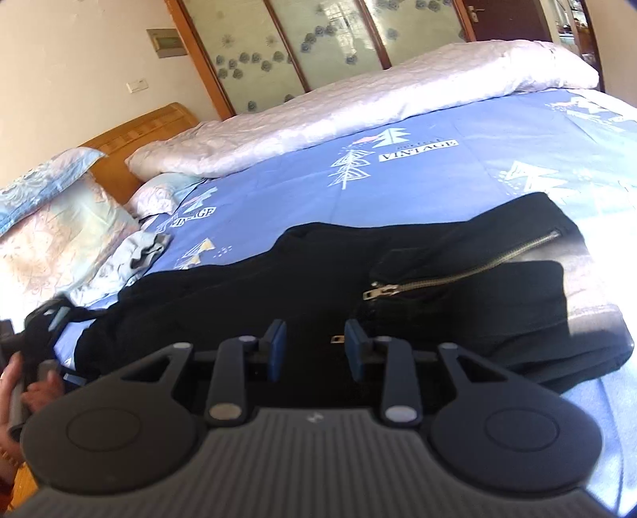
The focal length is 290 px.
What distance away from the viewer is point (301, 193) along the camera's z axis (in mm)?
580

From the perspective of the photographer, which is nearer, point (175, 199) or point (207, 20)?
point (175, 199)

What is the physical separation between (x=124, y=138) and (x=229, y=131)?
0.588 meters

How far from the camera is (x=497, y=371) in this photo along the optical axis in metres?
0.067

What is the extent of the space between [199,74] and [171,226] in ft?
6.399

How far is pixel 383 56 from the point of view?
5.750 ft

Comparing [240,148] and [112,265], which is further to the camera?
[240,148]

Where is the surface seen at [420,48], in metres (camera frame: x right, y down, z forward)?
(0.770, -1.477, 1.637)

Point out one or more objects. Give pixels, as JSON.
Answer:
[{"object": "pants", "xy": [458, 287]}]

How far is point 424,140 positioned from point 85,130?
156.9 centimetres

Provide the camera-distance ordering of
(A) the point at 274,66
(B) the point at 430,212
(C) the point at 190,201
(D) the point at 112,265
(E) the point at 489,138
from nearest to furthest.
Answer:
(B) the point at 430,212
(E) the point at 489,138
(D) the point at 112,265
(C) the point at 190,201
(A) the point at 274,66

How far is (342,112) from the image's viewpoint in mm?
822

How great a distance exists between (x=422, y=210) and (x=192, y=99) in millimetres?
2203

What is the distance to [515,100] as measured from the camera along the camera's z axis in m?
0.589

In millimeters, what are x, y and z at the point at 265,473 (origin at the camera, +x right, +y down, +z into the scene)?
(-8, 37, 40)

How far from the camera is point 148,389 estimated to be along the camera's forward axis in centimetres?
5.8

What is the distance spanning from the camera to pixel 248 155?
963 mm

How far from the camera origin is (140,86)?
1.449 meters
